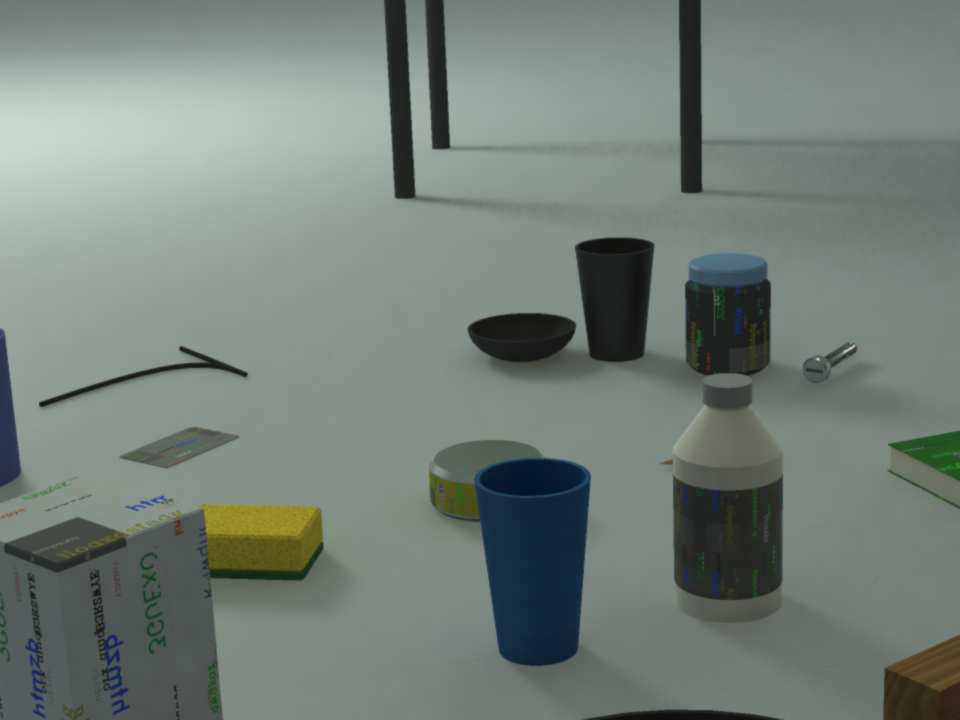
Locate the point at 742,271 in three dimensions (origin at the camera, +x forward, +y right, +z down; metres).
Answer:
(1.571, 0.225, -0.076)

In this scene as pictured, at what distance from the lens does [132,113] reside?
3.302 m

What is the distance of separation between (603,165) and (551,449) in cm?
123.2

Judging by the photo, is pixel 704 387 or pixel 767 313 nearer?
pixel 704 387

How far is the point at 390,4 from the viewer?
2361mm

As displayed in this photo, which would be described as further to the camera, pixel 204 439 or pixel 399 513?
pixel 204 439

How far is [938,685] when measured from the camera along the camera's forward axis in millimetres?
906

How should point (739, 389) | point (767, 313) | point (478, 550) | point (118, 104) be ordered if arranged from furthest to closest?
point (118, 104) > point (767, 313) > point (478, 550) > point (739, 389)

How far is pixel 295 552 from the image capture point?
119.5 centimetres

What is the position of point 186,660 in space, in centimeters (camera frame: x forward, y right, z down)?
(73.9, -11.9, 12.1)

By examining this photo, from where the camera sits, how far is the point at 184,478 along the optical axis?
4.604ft

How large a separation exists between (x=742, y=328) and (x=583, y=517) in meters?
0.570

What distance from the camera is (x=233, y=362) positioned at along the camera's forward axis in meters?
1.708

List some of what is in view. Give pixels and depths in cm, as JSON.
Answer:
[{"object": "jar", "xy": [728, 314], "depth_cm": 157.7}, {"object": "bolt", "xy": [823, 366], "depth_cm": 156.2}]

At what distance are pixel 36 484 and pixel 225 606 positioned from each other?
30.3 cm

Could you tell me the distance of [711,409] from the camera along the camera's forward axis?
1100 mm

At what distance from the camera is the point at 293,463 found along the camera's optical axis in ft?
4.680

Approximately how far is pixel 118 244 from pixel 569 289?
620mm
